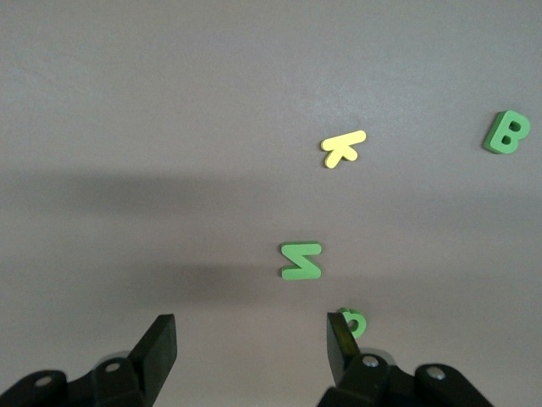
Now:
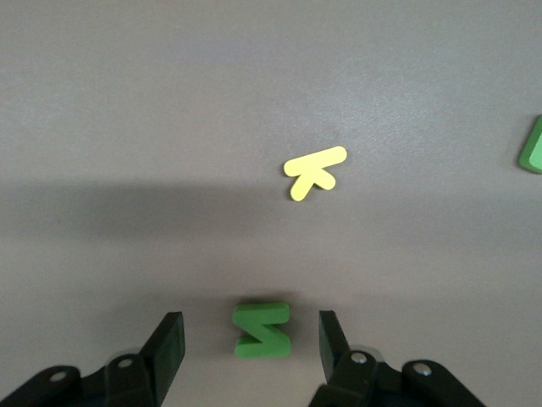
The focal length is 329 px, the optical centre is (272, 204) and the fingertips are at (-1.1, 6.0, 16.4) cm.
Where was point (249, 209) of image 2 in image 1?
[295, 173]
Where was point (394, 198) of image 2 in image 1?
[397, 168]
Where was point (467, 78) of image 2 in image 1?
[450, 84]
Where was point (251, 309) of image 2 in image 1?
[294, 243]
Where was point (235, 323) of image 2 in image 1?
[283, 253]
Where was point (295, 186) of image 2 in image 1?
[329, 157]
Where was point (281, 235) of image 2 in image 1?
[317, 193]
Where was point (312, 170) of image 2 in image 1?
[342, 146]
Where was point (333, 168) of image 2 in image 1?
[356, 145]
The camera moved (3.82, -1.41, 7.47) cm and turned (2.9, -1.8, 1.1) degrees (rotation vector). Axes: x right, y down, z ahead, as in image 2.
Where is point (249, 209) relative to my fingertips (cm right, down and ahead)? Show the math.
Same point in image 1: (295, 173)
Lens distortion: small
Without the rotation = (295, 173) rotated by (-2.9, 1.8, -1.1) degrees = (305, 189)
Parallax in x = 305 - 249 = 56 px
Pixels from centre = 305 - 272 = 33 px
Depth = (focal length · move right - pixels from centre · move ahead) / parallax = (329 · 3.82 - 33 · 7.47) / 56 = (1256.78 - 246.51) / 56 = 1010.27 / 56 = 18.0 cm
Right of the camera = (x - centre x) · depth / focal length = (249 - 272) · 18.0 / 329 = -1.3 cm
Down from the camera = (y - centre y) · depth / focal length = (209 - 204) · 18.0 / 329 = 0.3 cm
Offset = (right, down, depth) - fingertips = (-1.3, 0.3, 18.0) - (-1.1, 6.0, 16.4) = (-0.2, -5.7, 1.6) cm
Between the fingers? no
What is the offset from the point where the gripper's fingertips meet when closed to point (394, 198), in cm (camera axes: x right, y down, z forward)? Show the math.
Same point in image 1: (397, 168)
Lens distortion: small
Without the rotation = (397, 168) rotated by (-2.9, 1.8, -1.1) degrees = (408, 182)
Parallax in y = 182 - 198 = -16 px
Pixels from centre = 182 - 204 = -22 px
Depth = (focal length · move down - pixels from centre · move ahead) / parallax = (329 · (-1.41) - (-22) · 7.47) / (-16) = (-463.89 - (-164.34)) / (-16) = -299.55 / (-16) = 18.7 cm
Right of the camera = (x - centre x) · depth / focal length = (394 - 272) · 18.7 / 329 = 6.9 cm
Down from the camera = (y - centre y) · depth / focal length = (198 - 204) · 18.7 / 329 = -0.3 cm
Offset = (right, down, depth) - fingertips = (6.9, -0.3, 18.7) - (-1.1, 6.0, 16.4) = (8.0, -6.3, 2.3) cm
Between the fingers? no
